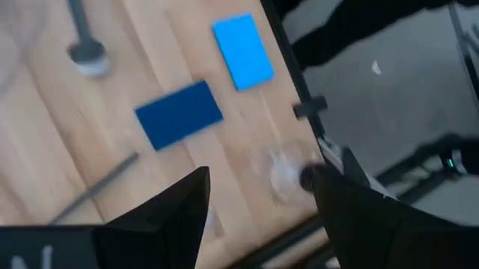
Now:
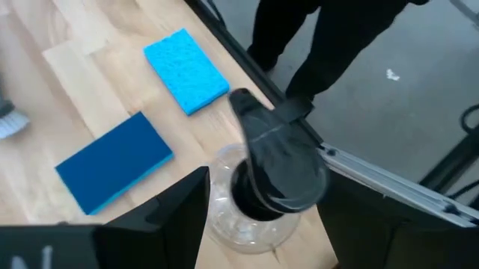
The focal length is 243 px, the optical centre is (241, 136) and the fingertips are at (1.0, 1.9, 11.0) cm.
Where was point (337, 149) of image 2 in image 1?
[333, 143]
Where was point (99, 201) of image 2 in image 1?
[165, 143]
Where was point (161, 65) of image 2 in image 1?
[225, 42]
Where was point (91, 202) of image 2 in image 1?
[159, 142]
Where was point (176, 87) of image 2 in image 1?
[233, 65]
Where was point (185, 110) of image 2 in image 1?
[237, 86]
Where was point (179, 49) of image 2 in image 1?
[243, 33]
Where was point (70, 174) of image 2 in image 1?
[146, 118]
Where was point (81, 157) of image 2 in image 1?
[156, 107]
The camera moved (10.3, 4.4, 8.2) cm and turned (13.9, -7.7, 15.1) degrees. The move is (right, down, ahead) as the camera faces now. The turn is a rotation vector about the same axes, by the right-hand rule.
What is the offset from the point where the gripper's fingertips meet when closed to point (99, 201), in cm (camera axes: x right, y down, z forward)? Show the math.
Same point in image 1: (165, 143)
Lens distortion: small
Corrected for the turn = (165, 143) rotated by (-13.9, 7.7, -15.1) degrees = (209, 218)
Parallax in x = 209 - 99 = 110 px
Pixels from centre = 209 - 241 = -32 px
Depth = (focal length * move right - pixels from centre * move ahead) / parallax = (243 * 10.3 - (-32) * 8.2) / 110 = (2502.9 - (-262.4)) / 110 = 2765.3 / 110 = 25.1 cm
Right of the camera ~ -14.9 cm
Down from the camera ~ 6.7 cm
From the fingertips = (right, down, depth) - fingertips = (-14.9, 6.7, 25.1) - (1.0, 1.9, 11.0) = (-15.9, 4.8, 14.1) cm
Between the fingers? no
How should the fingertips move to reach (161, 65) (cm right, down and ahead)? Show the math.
Same point in image 1: (225, 42)
Lens distortion: small
Corrected for the turn = (225, 42) rotated by (-13.9, 7.7, -15.1) degrees = (242, 108)
Parallax in x = 242 - 161 = 81 px
Pixels from centre = 242 - 241 = 1 px
Depth = (focal length * move right - pixels from centre * move ahead) / parallax = (243 * 10.3 - 1 * 8.2) / 81 = (2502.9 - 8.2) / 81 = 2494.7 / 81 = 30.8 cm
Right of the camera ~ -10.2 cm
Down from the camera ~ -9.1 cm
From the fingertips = (right, down, depth) - fingertips = (-10.2, -9.1, 30.8) - (1.0, 1.9, 11.0) = (-11.2, -11.0, 19.8) cm
Between the fingers? no
